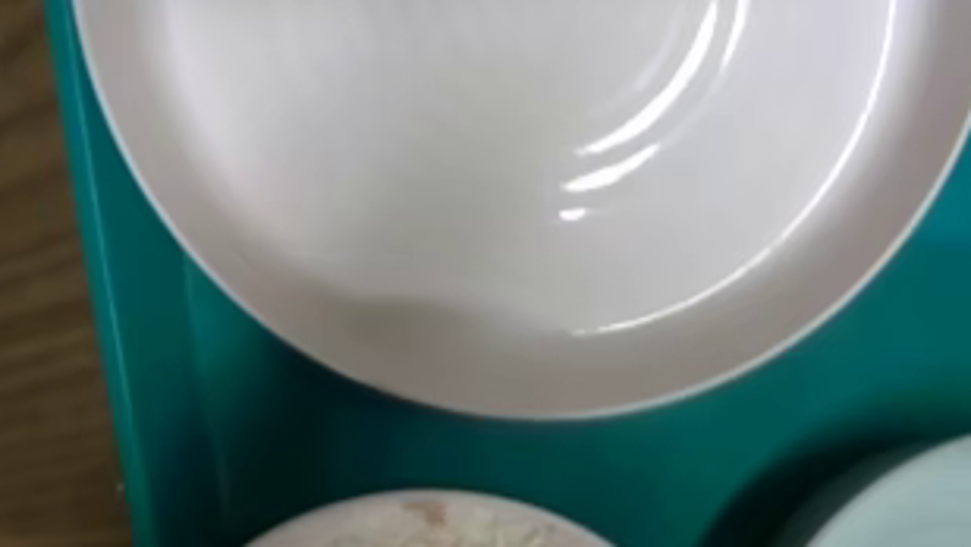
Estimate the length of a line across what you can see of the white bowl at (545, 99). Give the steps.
Real span ≈ 17.6 cm
Edges: (114, 133), (966, 133)
Apparent span = 966 − 114 = 852 px
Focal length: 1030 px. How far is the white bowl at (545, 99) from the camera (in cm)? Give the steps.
Depth = focal length × real span ÷ apparent span = 1030 × 17.6 ÷ 852 = 21.3 cm
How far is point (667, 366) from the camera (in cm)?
22.7
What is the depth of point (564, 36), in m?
0.223
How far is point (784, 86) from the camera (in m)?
0.226
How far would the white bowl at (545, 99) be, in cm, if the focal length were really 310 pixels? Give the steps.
Depth = focal length × real span ÷ apparent span = 310 × 17.6 ÷ 852 = 6.4 cm
